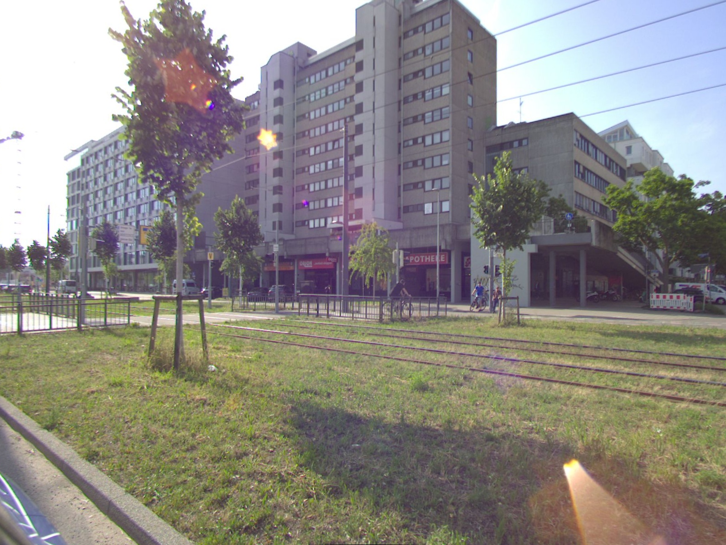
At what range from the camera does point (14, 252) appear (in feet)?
197

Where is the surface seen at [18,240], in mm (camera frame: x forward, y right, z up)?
(60553, -45230, 4065)

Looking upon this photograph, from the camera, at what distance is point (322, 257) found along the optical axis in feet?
188

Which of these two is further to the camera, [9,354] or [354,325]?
[354,325]

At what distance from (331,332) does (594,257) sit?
3332 cm

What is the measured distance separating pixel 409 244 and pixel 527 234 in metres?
24.6

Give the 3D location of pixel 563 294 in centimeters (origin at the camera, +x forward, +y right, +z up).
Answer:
(4838, 2162, -237)

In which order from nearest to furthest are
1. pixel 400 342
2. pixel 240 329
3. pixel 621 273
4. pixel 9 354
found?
pixel 9 354
pixel 400 342
pixel 240 329
pixel 621 273

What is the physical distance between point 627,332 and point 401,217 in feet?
148

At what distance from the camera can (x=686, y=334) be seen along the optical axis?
1284 centimetres

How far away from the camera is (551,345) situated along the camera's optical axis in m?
11.3

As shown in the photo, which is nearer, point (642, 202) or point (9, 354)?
point (9, 354)

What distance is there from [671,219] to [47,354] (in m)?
35.0

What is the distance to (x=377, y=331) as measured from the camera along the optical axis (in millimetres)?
14758

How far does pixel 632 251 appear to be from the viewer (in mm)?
36010

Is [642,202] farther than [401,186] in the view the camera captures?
No

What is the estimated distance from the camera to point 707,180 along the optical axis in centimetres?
3223

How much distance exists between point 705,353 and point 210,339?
11927 mm

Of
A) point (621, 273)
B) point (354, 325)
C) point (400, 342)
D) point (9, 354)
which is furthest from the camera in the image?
point (621, 273)

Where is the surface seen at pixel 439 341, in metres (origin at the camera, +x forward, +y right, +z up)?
(12.17, 2.08, -1.80)

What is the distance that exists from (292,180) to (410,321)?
59.7 meters

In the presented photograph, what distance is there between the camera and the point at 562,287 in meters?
48.4

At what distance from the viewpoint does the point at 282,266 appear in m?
56.0
